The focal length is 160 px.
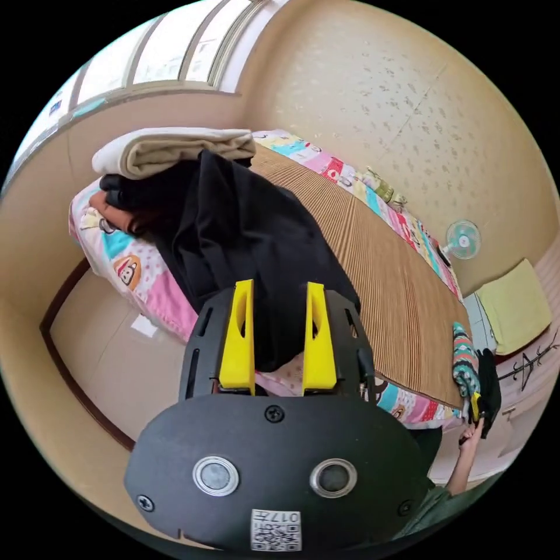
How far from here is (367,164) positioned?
108.4cm

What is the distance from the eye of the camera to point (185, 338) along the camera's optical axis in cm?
22.4

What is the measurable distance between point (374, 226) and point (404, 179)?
993mm

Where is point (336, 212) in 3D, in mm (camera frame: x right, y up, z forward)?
(203, 280, 569)

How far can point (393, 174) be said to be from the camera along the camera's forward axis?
1.03 meters

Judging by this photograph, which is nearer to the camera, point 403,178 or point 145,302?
point 145,302

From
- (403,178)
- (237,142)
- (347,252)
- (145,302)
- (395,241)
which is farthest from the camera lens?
(403,178)

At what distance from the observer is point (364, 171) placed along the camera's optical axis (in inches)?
44.75

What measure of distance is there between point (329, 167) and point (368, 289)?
939 millimetres

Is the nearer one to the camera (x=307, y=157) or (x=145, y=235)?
(x=145, y=235)

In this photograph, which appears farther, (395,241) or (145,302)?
(395,241)

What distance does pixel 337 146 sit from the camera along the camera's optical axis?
1.08 metres

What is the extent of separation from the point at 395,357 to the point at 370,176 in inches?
52.26

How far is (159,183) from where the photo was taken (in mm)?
224

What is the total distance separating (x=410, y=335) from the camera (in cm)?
40.1

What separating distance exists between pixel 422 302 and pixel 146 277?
2.838 feet

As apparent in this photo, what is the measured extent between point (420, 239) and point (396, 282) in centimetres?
88.2

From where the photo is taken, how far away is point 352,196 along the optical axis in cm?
74.8

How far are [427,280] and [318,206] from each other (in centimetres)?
68.7

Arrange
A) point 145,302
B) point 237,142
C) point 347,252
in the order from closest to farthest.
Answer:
point 145,302 → point 237,142 → point 347,252

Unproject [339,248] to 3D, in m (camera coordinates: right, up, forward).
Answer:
(0.163, 0.107, 0.452)

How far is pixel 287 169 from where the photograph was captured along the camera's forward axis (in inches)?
25.06

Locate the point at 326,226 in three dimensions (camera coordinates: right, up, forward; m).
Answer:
(0.139, 0.189, 0.489)
